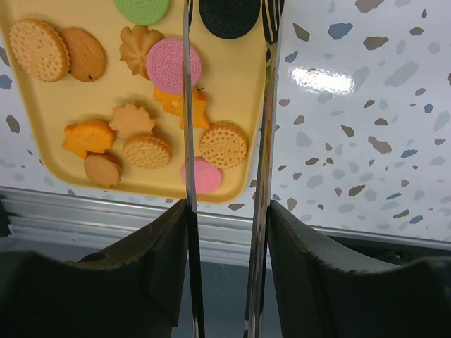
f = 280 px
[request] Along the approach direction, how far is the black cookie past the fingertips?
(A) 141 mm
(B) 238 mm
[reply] (A) 141 mm
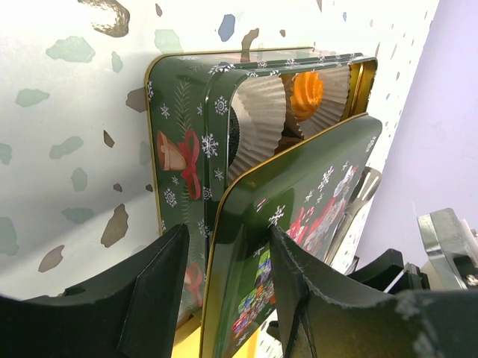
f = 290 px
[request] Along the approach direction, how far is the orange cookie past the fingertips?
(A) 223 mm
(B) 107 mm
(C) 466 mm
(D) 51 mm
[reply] (B) 107 mm
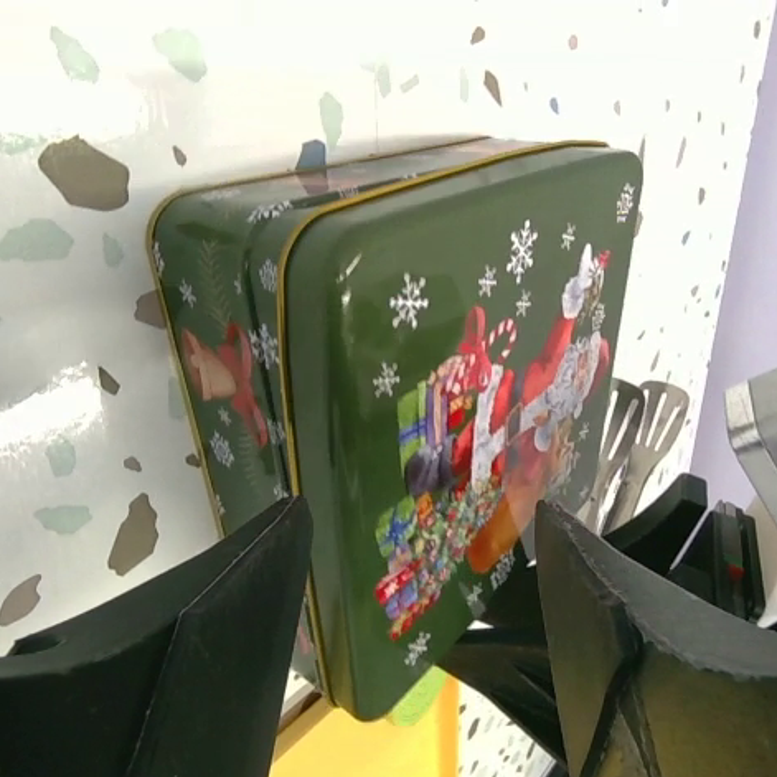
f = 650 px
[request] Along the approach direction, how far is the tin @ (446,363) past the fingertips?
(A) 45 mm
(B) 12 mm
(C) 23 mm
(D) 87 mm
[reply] (A) 45 mm
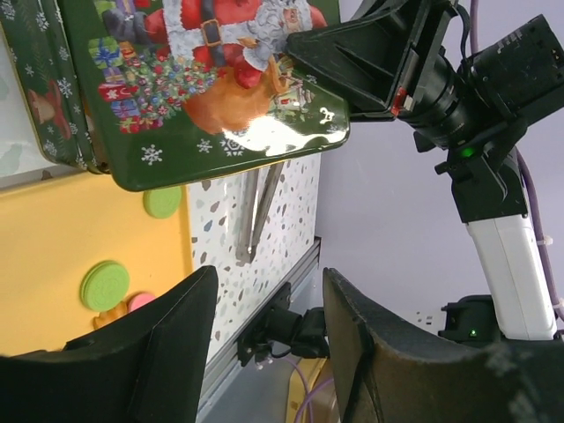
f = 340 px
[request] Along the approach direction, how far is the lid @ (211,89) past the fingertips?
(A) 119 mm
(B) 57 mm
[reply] (A) 119 mm
